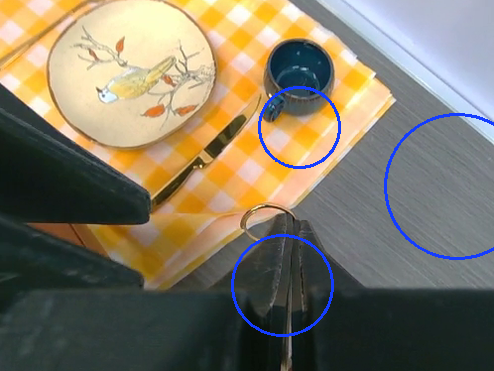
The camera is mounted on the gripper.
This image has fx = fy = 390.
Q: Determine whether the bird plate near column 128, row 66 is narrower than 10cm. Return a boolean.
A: false
